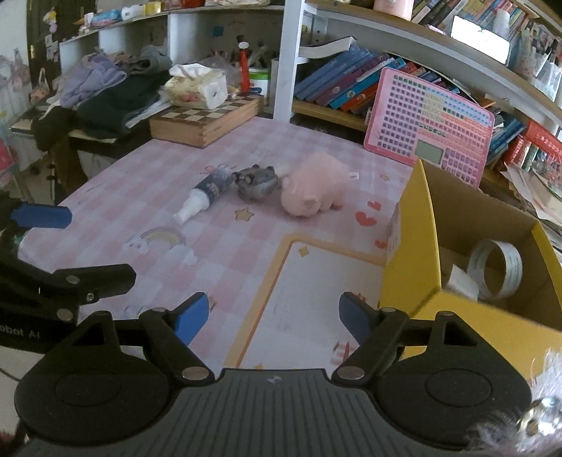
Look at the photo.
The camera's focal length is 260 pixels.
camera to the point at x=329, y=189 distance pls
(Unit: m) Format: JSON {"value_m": 0.339}
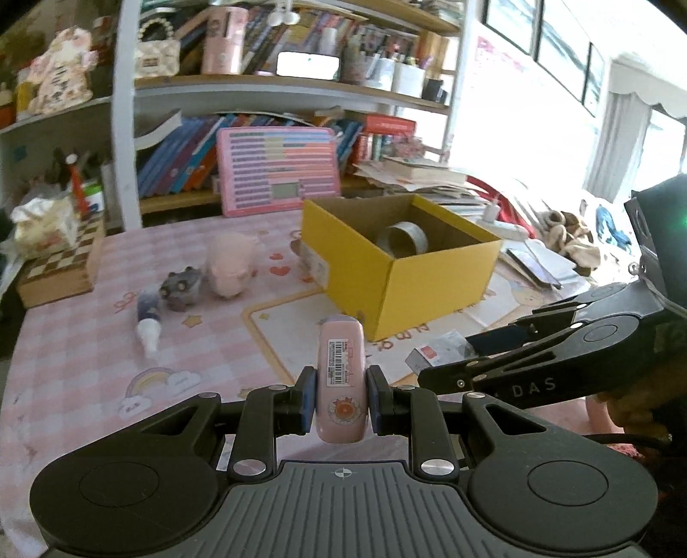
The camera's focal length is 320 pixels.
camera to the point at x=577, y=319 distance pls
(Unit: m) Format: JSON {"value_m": 0.144}
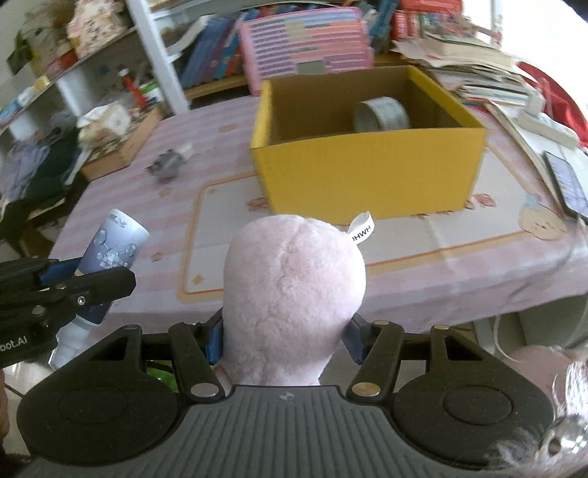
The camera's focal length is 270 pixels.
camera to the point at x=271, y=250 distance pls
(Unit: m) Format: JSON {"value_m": 0.109}
